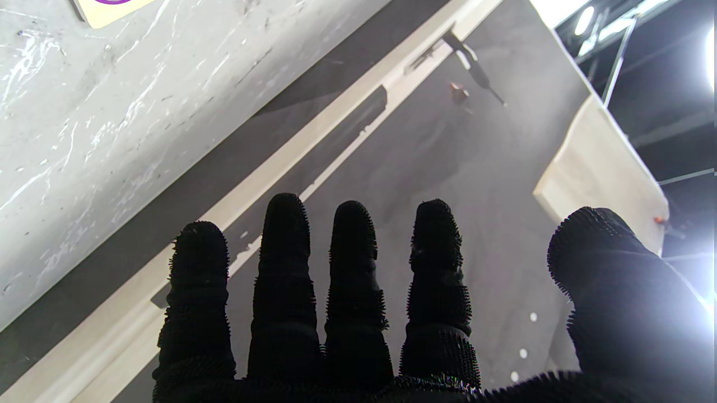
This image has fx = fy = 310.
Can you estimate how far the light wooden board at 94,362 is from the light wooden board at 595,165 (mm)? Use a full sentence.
The estimated distance from the light wooden board at 94,362 to the light wooden board at 595,165 is 1264 mm.
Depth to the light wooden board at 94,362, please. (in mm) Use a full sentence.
As far as I can tell, the light wooden board at 94,362 is 385 mm from the camera.
